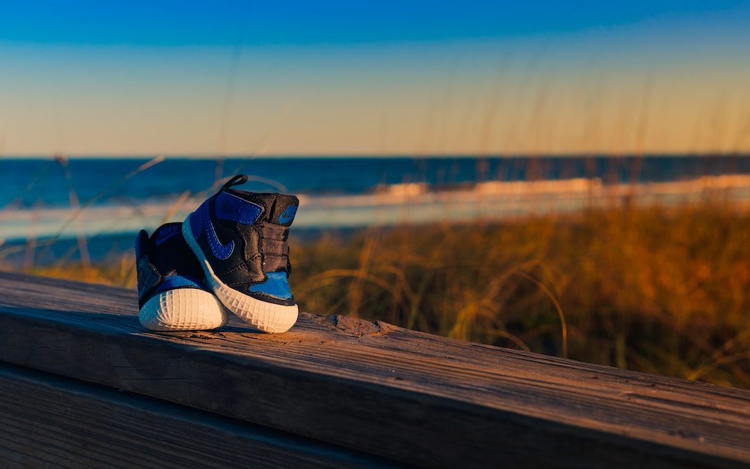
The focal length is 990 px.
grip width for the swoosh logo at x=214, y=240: 17 mm.
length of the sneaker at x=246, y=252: 104 mm.
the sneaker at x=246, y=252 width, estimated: 58 mm.
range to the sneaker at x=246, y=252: 663 mm.
